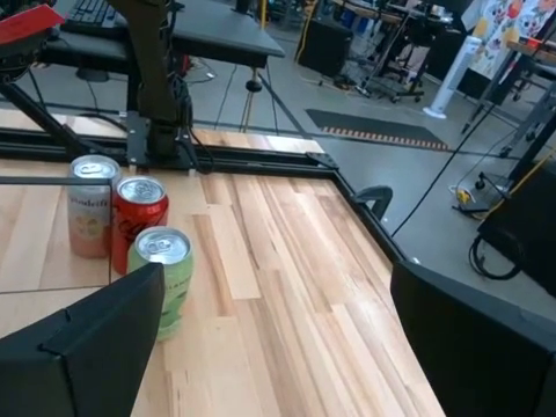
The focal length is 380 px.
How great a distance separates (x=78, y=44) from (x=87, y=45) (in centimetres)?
2.2

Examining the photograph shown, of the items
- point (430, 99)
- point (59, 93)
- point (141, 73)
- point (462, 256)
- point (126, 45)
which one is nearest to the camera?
point (141, 73)

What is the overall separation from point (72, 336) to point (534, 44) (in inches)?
184.50

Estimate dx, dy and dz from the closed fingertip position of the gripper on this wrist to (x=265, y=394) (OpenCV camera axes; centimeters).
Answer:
(-1.5, 17.9, 28.8)

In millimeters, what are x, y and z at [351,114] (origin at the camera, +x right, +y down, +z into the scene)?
(750, -975, 3942)

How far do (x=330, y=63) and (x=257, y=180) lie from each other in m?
4.529

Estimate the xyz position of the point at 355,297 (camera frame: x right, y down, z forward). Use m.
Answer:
(0.112, 0.130, 0.557)

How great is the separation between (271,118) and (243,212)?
2.741m

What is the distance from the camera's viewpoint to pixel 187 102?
62.9 centimetres

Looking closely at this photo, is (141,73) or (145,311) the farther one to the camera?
(141,73)

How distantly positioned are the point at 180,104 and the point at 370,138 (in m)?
3.120

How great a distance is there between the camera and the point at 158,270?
99mm

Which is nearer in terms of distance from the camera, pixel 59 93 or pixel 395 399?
pixel 395 399

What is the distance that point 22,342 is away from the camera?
58 mm

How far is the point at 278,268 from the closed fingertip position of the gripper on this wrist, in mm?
455

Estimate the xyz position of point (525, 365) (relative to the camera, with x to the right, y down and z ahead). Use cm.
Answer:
(4.1, 2.6, 6.5)

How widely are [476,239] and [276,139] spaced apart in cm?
188.0

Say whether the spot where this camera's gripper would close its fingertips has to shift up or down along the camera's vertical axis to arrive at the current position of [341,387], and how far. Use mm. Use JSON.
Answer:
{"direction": "down", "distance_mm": 186}

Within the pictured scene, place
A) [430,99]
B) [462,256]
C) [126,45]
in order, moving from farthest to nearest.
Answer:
1. [430,99]
2. [462,256]
3. [126,45]

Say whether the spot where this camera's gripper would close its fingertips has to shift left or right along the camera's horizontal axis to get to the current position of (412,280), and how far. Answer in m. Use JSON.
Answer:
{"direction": "right", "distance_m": 0.032}

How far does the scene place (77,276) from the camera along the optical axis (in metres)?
0.442

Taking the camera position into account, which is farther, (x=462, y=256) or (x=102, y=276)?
(x=462, y=256)

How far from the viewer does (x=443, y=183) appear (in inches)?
124.10

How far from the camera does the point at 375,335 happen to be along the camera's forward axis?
0.510 m

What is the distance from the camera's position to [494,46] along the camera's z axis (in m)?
5.072

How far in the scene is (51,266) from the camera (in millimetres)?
441

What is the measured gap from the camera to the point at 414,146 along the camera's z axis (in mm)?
3672
